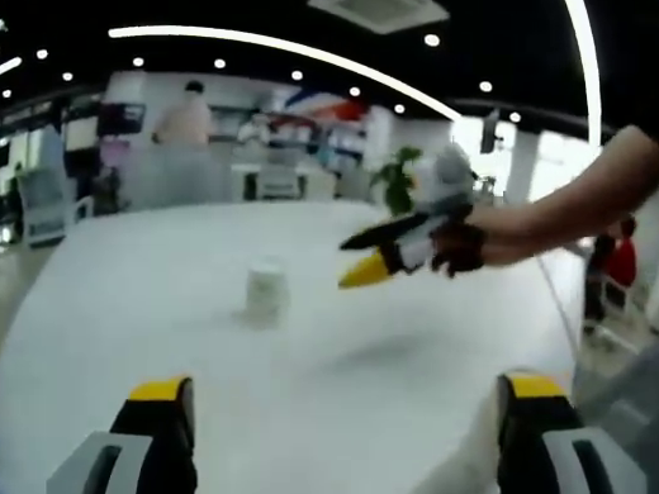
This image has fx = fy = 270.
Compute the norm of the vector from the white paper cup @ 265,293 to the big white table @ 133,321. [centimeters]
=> 20.8 cm
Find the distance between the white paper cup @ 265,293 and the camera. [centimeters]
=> 34.4 cm
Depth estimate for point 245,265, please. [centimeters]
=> 53.1 cm
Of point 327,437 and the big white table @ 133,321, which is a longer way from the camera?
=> the big white table @ 133,321
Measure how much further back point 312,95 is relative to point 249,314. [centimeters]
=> 470.7 cm
